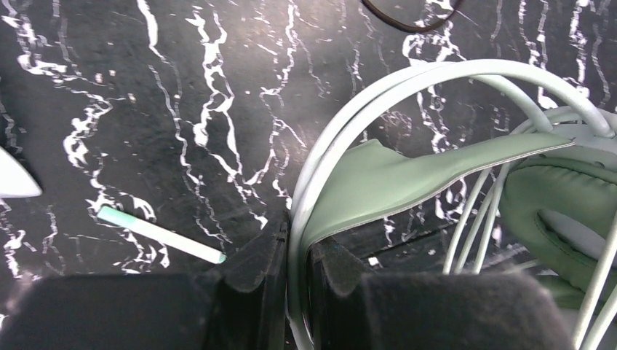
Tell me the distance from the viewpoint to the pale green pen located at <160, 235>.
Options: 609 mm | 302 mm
302 mm
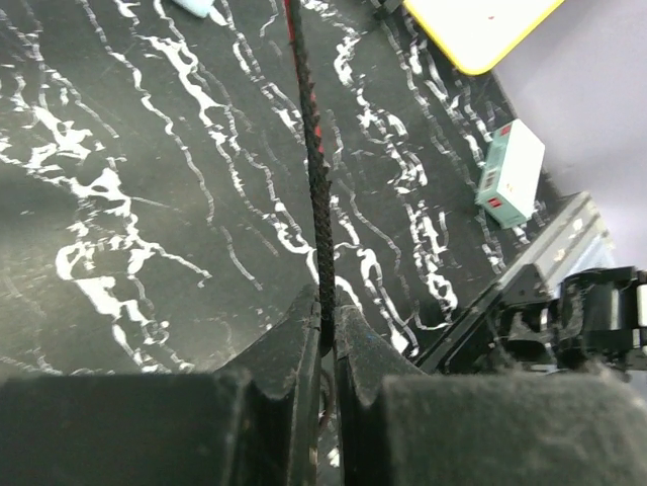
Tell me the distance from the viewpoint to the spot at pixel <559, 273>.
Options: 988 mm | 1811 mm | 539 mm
539 mm
